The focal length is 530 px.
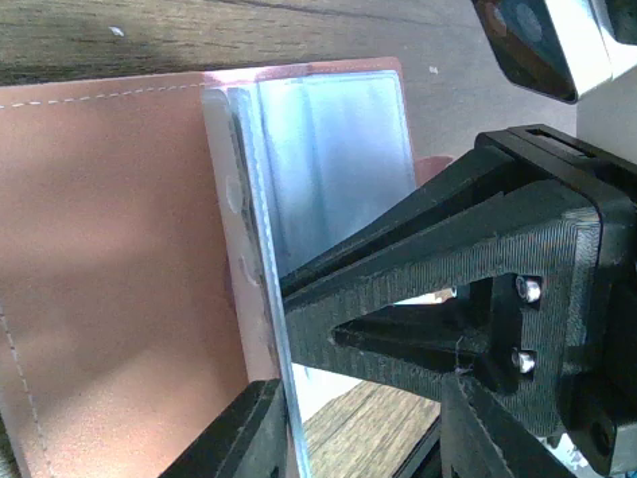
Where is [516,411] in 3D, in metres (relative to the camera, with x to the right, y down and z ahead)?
(0.049, 0.043, 0.130)

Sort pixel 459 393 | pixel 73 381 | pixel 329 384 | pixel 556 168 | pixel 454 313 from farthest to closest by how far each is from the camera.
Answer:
pixel 329 384, pixel 454 313, pixel 556 168, pixel 73 381, pixel 459 393

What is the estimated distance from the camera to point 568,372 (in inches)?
4.88

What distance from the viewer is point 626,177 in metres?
0.13

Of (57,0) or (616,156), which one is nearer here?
(57,0)

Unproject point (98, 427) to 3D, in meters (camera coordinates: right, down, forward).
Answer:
(-0.045, 0.039, 0.113)

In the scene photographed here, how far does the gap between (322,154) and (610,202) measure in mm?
76

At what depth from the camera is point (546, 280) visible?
0.11m

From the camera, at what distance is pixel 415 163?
215mm

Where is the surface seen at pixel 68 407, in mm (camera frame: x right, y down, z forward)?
(-49, 33, 108)

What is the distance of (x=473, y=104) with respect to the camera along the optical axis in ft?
0.87

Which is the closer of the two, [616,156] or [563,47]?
[563,47]

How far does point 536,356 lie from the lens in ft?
0.40

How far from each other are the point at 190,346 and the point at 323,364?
33mm

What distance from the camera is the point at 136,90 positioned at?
0.12m

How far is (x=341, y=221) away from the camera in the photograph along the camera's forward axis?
6.18 inches

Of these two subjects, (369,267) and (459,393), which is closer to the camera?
(459,393)

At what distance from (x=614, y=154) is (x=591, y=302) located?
0.155 ft

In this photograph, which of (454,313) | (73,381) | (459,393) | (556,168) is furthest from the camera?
(454,313)

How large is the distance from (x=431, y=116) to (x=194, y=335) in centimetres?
14.9

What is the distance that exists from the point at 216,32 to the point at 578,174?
97 millimetres

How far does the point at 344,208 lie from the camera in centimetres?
15.7

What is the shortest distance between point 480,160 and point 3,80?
116 mm
